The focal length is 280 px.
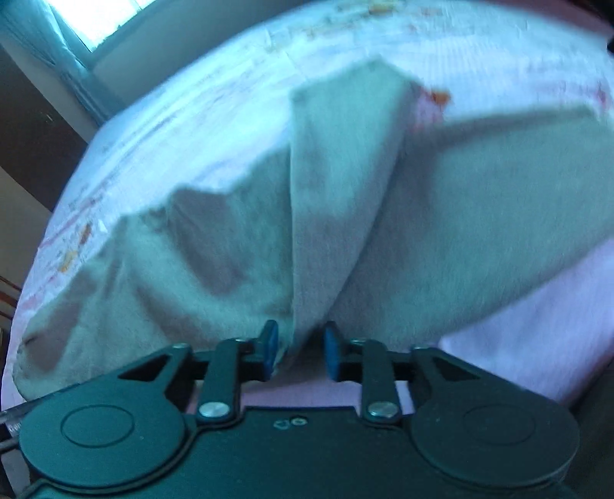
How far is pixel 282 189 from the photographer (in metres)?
0.222

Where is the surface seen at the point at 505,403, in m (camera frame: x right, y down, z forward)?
(0.050, 0.035, 0.049)

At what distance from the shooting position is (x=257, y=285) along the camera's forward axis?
0.661ft

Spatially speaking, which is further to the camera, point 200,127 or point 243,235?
point 200,127

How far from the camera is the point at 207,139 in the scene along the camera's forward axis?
0.387 meters

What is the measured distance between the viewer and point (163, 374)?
0.068m

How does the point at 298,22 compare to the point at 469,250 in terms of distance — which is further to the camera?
the point at 298,22

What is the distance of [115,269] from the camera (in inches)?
11.22

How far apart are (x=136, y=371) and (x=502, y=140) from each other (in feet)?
0.925

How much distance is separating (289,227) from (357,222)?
64 millimetres

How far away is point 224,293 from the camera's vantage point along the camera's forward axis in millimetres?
208

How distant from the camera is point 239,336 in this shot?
182 mm

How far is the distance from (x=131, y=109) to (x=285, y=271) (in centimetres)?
129.7

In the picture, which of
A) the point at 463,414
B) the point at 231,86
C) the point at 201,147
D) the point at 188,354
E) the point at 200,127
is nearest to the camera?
the point at 463,414

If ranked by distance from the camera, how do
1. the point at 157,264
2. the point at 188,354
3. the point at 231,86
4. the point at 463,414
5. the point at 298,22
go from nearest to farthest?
the point at 463,414 < the point at 188,354 < the point at 157,264 < the point at 231,86 < the point at 298,22

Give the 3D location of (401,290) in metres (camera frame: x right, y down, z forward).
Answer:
(0.060, 0.018, 0.161)

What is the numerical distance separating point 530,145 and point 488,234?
0.111m

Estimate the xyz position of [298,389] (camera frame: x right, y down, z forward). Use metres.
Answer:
(-0.001, 0.075, 0.153)

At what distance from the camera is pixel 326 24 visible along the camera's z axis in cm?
53.3

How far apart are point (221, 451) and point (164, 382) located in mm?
29

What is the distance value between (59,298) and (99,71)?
5.719 feet

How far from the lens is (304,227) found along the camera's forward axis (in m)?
0.159

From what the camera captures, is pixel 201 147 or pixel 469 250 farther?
pixel 201 147
